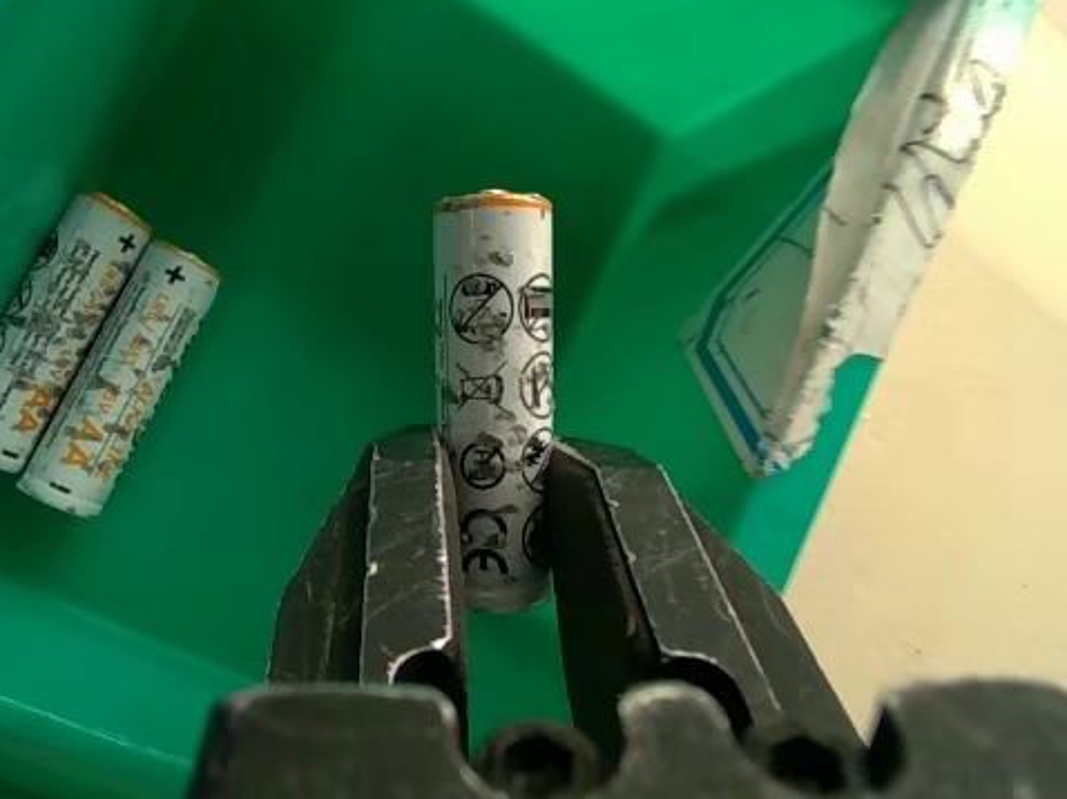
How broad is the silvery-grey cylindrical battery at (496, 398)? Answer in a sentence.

A gripper closing on the silvery-grey cylindrical battery at (496, 398) needs an opening of about 1.3 cm.

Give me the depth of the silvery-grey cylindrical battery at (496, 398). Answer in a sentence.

Seen from the camera, the silvery-grey cylindrical battery at (496, 398) lies at a depth of 9.7 cm.

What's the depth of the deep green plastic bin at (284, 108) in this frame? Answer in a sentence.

Relative to the camera, the deep green plastic bin at (284, 108) sits at a depth of 17.9 cm.

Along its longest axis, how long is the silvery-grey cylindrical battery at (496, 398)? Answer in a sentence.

The maximum extent of the silvery-grey cylindrical battery at (496, 398) is roughly 4.6 cm.

